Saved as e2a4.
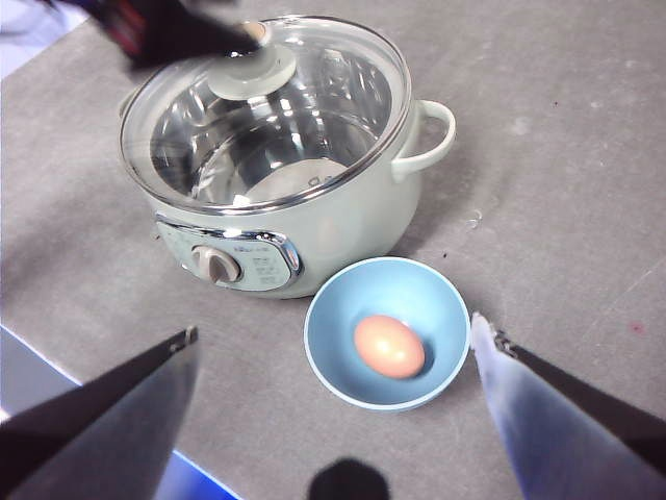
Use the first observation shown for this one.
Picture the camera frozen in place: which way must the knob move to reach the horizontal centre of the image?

Right

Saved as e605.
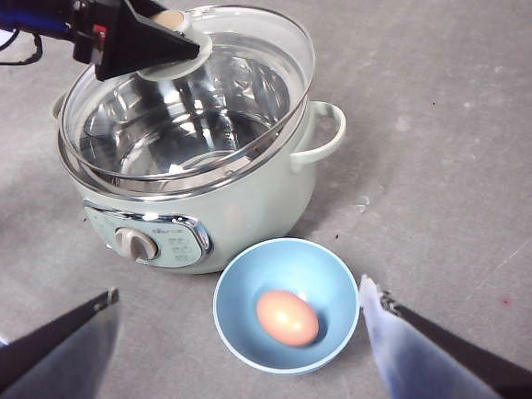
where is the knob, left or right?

Left

